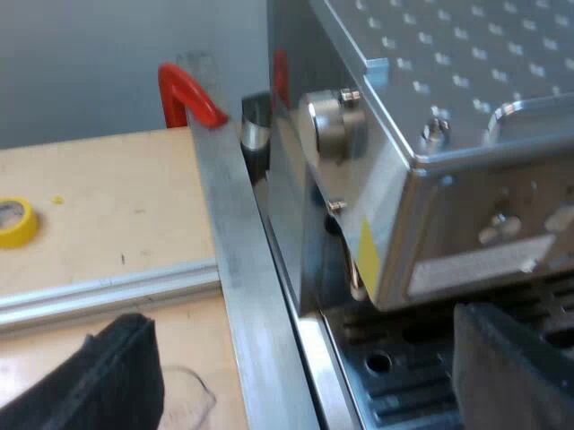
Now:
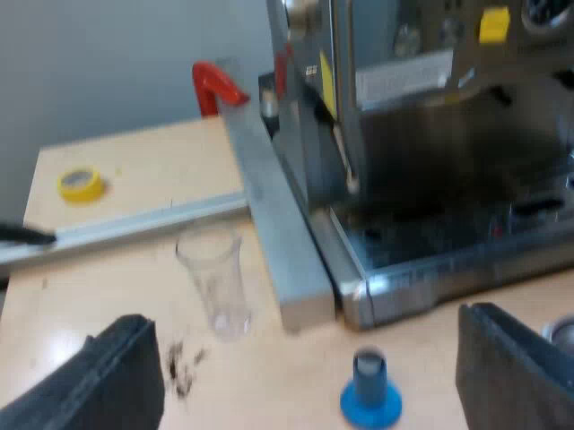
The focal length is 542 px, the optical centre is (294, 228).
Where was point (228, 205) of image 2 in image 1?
[196, 278]
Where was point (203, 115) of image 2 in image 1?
[168, 124]
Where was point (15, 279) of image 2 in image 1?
out of view
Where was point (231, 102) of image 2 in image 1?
[206, 123]
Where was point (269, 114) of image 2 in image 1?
[252, 145]
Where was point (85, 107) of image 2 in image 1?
[22, 100]
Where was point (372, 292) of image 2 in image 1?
out of view
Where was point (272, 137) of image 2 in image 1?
[253, 183]
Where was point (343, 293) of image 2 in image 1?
out of view
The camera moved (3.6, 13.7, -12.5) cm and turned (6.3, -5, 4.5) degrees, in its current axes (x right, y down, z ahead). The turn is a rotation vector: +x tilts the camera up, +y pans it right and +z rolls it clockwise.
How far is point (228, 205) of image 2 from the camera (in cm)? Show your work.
Match in image 1: (196, 278)
Lens distortion: small
Corrected for the turn = (196, 278) rotated by (-6.3, 5, -4.5) degrees = (250, 344)
Parallax in y = 344 - 205 = 139 px
Pixels from centre = 344 - 228 = 116 px
Depth = (focal length × move down - pixels from centre × move ahead) / parallax = (542 × 13.7 - 116 × (-12.5)) / 139 = (7425.4 - (-1450)) / 139 = 8875.4 / 139 = 63.9 cm
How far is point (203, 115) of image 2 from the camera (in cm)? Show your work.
Match in image 1: (168, 124)
Lens distortion: small
Corrected for the turn = (168, 124) rotated by (-6.3, 5, -4.5) degrees = (213, 194)
Parallax in y = 194 - 115 = 79 px
Pixels from centre = 194 - 228 = -34 px
Depth = (focal length × move down - pixels from centre × move ahead) / parallax = (542 × 13.7 - (-34) × (-12.5)) / 79 = (7425.4 - 425) / 79 = 7000.4 / 79 = 88.6 cm
